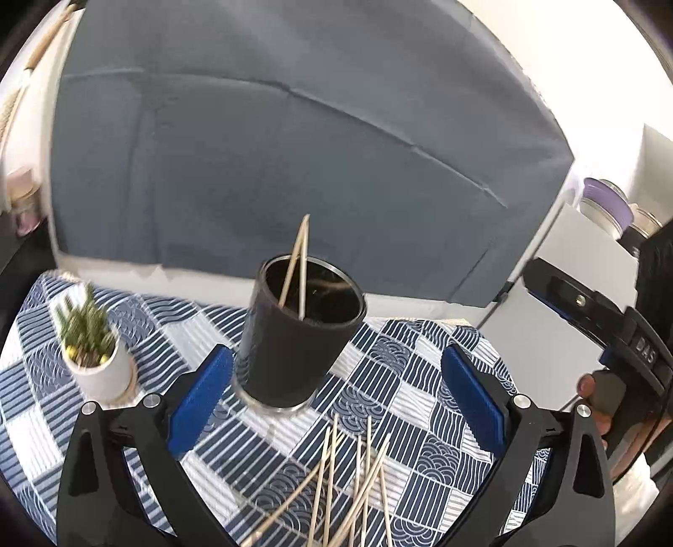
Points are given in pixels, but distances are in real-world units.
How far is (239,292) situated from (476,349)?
21.65 inches

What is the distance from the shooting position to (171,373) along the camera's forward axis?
0.814 feet

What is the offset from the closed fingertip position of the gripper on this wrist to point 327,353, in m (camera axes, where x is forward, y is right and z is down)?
(0.096, -0.007, 0.036)

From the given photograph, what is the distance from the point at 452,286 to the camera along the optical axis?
64.3 centimetres

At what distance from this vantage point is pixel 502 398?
0.07 m

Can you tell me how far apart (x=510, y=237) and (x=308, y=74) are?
25.20 inches

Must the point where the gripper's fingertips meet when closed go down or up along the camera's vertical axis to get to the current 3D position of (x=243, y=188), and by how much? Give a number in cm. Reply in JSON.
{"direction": "up", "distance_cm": 15.6}

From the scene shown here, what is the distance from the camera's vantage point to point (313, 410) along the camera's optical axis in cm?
29.9

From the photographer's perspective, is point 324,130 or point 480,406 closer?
point 480,406

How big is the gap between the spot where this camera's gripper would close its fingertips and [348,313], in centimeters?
13.2

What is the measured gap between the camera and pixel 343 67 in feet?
0.86

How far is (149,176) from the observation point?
0.894ft

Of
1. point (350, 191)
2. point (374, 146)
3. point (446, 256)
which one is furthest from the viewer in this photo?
point (446, 256)

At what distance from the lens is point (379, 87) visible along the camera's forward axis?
0.961 feet

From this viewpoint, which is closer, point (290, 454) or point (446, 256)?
point (290, 454)

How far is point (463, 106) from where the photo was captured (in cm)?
33.7

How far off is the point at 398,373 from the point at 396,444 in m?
0.14

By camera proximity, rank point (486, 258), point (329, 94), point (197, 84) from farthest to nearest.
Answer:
point (486, 258), point (329, 94), point (197, 84)

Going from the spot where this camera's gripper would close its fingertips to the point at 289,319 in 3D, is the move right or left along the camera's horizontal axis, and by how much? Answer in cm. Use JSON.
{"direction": "left", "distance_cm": 3.6}

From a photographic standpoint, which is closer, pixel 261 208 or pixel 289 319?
pixel 289 319

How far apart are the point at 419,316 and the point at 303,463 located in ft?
1.68

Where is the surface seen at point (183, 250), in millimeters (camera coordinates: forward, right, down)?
(364, -245, -38)

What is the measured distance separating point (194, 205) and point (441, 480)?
1.742ft

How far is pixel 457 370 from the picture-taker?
9.2 cm

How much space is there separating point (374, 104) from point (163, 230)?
1.202 ft

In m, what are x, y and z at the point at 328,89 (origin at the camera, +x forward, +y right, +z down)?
(0.280, -0.010, -0.245)

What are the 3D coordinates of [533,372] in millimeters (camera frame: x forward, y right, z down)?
(632, 662, 326)
